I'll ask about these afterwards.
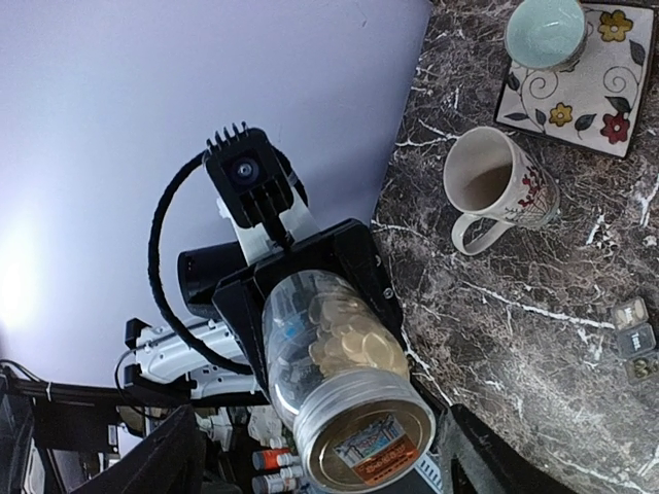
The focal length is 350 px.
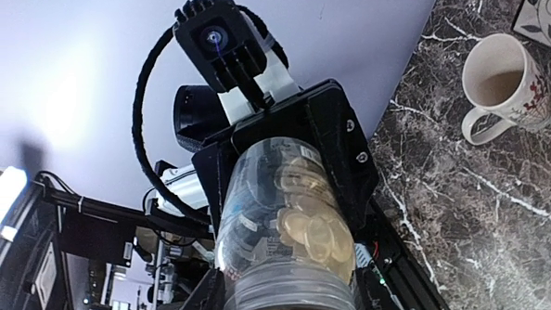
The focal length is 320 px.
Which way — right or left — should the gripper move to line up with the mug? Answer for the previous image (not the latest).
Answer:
Right.
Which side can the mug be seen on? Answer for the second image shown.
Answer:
Right.
